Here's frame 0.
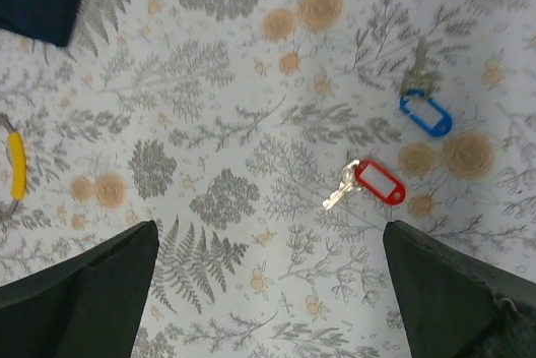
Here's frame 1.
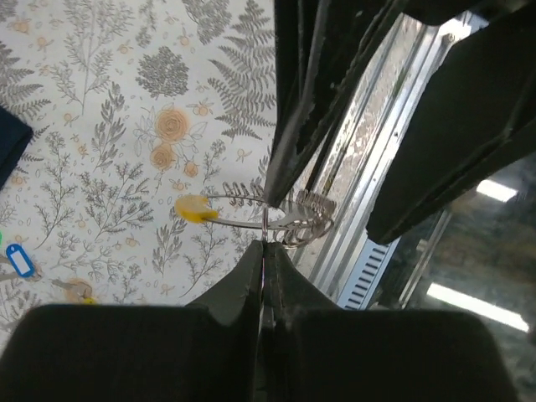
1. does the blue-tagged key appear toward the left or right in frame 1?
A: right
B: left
B
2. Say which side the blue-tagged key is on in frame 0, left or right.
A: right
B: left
A
